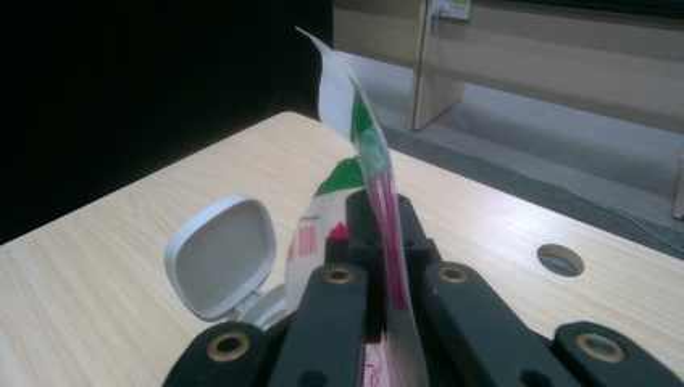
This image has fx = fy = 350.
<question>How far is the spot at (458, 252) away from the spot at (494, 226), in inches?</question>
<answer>Around 2.8 inches, point to point.</answer>
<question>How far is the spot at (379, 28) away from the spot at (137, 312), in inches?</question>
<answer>Around 72.8 inches, point to point.</answer>
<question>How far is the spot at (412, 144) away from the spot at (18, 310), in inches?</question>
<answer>Around 70.9 inches, point to point.</answer>
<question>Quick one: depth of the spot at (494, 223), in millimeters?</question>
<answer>Estimated at 457 millimeters.</answer>
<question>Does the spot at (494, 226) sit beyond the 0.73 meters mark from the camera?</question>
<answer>No.</answer>
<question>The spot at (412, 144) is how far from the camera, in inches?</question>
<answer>Approximately 77.3 inches.</answer>
